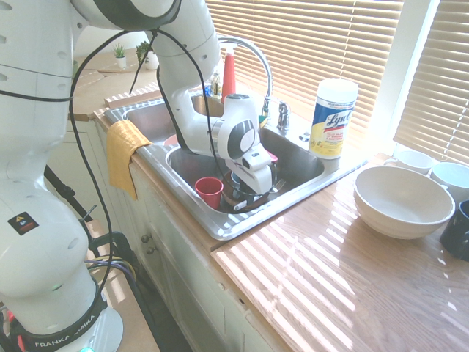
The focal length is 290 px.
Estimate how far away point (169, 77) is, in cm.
51.6
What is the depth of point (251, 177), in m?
0.78
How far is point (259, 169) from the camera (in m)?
0.74
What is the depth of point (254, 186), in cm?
78.1
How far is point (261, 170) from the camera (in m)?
0.74
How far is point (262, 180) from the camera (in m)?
0.75
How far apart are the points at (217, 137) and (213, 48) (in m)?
0.21
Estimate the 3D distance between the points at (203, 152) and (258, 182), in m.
0.17
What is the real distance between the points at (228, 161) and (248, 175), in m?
0.12
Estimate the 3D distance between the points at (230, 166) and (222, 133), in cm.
25.6
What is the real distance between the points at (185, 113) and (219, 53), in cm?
18.6
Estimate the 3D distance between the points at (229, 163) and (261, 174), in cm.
16.8
